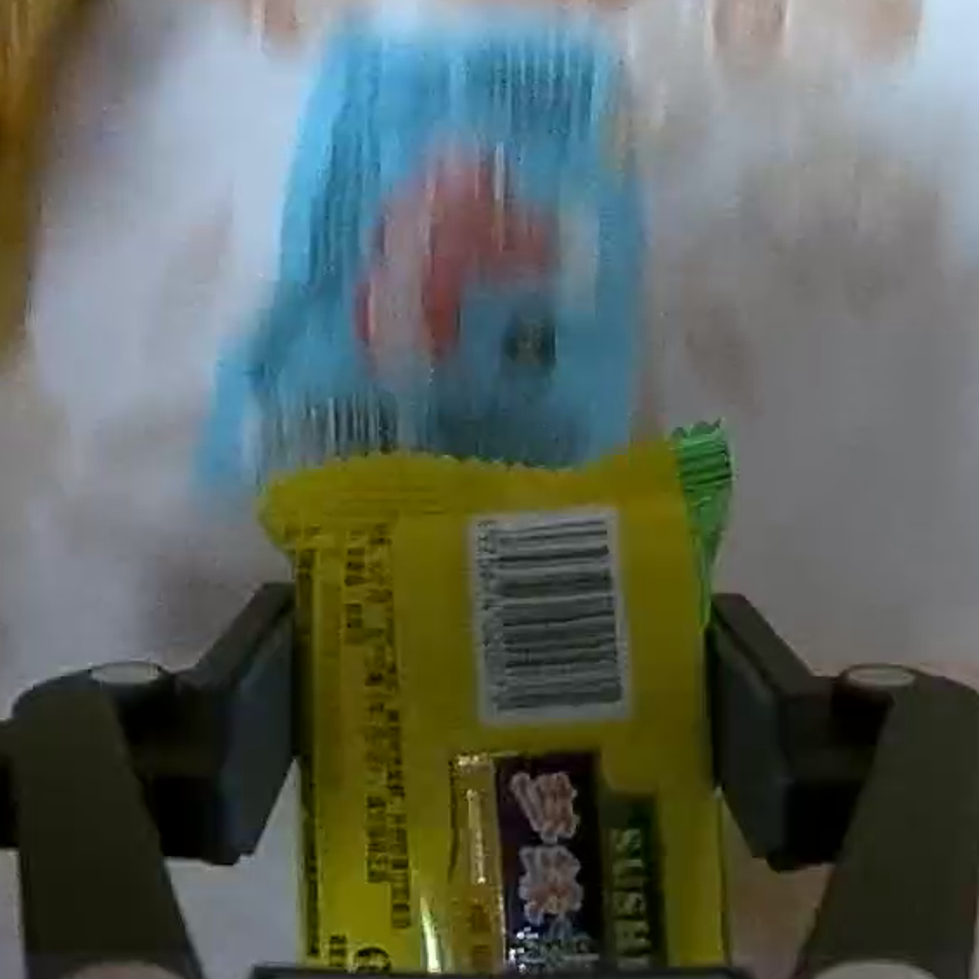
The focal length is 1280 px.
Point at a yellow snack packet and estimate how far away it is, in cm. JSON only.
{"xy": [504, 779], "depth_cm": 12.2}
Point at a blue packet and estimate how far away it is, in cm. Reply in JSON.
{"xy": [455, 303], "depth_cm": 20.6}
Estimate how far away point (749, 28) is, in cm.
23.5
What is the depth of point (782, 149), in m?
0.223
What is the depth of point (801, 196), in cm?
21.9
